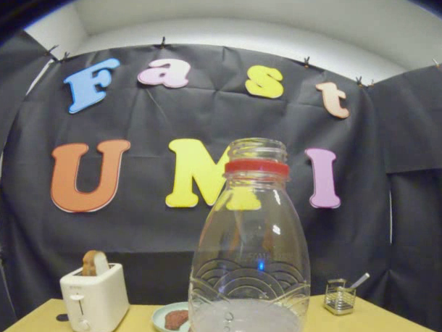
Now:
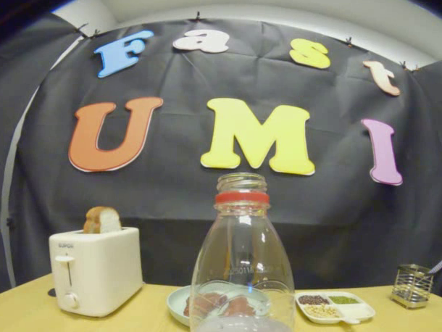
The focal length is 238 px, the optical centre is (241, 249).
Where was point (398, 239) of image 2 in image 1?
[337, 253]
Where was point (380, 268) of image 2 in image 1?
[319, 279]
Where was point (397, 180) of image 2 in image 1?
[335, 203]
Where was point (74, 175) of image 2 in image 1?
[59, 215]
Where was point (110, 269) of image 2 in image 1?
[109, 300]
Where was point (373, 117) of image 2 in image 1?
[318, 144]
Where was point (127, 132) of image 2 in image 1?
[102, 175]
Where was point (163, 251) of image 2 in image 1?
[142, 279]
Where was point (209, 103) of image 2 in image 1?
[170, 144]
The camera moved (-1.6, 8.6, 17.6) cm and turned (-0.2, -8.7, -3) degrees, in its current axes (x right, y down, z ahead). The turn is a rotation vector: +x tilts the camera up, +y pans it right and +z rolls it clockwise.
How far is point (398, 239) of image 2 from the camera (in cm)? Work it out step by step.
In image 1: (337, 253)
Lens distortion: too large to triangulate
Estimated depth: about 76.4 cm
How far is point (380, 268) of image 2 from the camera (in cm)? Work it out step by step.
In image 1: (319, 279)
Lens distortion: too large to triangulate
Estimated depth: about 76.4 cm
